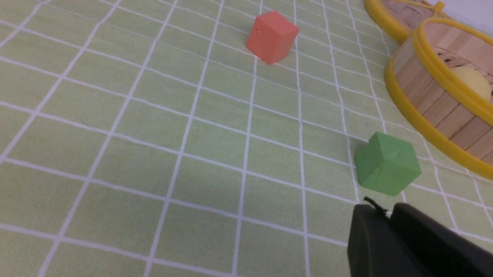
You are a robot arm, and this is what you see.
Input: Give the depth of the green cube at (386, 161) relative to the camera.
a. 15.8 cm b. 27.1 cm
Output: b
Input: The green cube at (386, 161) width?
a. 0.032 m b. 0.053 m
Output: b
